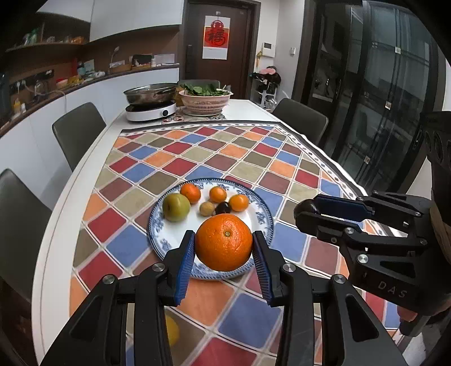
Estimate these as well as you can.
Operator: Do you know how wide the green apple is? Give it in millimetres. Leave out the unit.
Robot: 48
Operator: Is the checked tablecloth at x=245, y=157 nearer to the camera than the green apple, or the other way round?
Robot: green apple
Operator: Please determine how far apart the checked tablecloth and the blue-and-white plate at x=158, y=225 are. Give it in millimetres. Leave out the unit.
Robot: 306
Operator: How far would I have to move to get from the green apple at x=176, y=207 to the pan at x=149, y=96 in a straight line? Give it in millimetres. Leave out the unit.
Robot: 572
